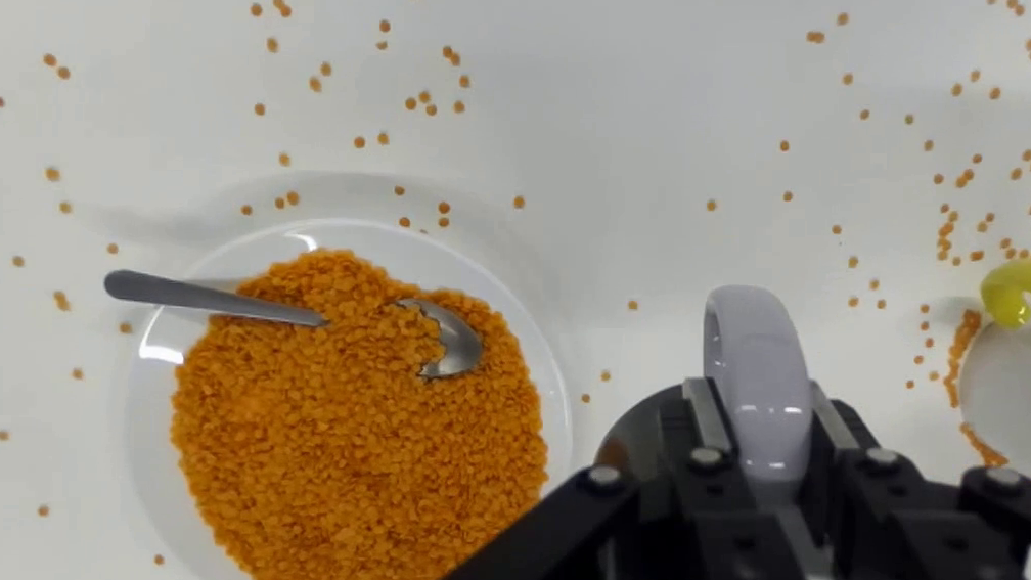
Who is nearer to the camera, the plate located at (417, 261) or the white handle located at (754, 365)? Tell me briefly. Going with the white handle.
How far from the camera would you say the spoon located at (131, 286) is? Tell me briefly. Roughly 27.4 cm.
Can I get the width of the white handle located at (754, 365)? Tell me briefly. Approximately 1.9 cm.
